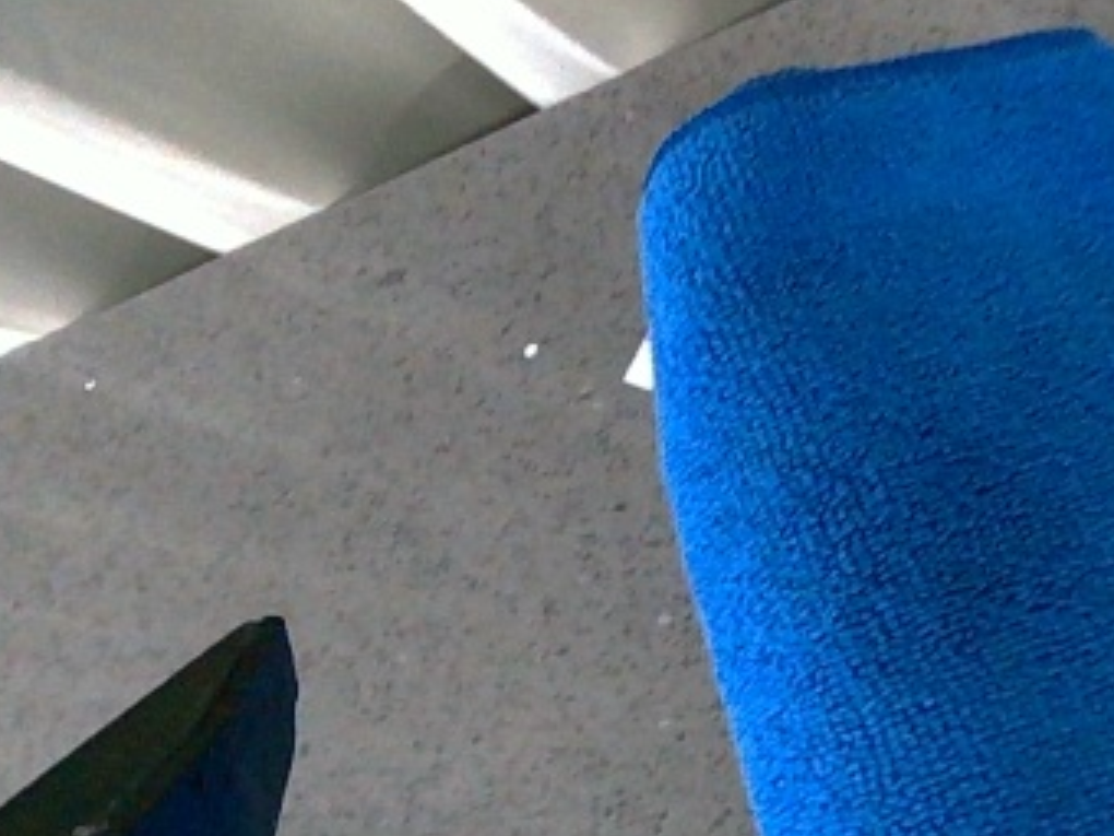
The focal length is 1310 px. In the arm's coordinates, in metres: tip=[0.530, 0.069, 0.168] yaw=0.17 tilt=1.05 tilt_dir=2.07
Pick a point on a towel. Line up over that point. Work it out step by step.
Towel: at (1017, 614)
Going straight down, the gripper lands at: (1082, 821)
Error right in the picture ~ -0.006 m
Error up in the picture ~ 0.029 m
Picture right, in the arm's axes = (cos(yaw), sin(yaw)) = (cos(0.17), sin(0.17)) = (0.986, 0.169)
Picture up, in the arm's axes = (-sin(yaw), cos(yaw)) = (-0.169, 0.986)
Move = error right * picture right + error up * picture up = -0.006 * (0.986, 0.169) + 0.029 * (-0.169, 0.986) = (-0.011, 0.028) m
Goal = tip + move = (0.530, 0.069) + (-0.011, 0.028) = (0.519, 0.097) m
Distance to move = sqrt((-0.011)**2 + 0.028**2) = 0.030 m
Already lined up (within 0.02 m)? 0.030 >= 0.02, so no
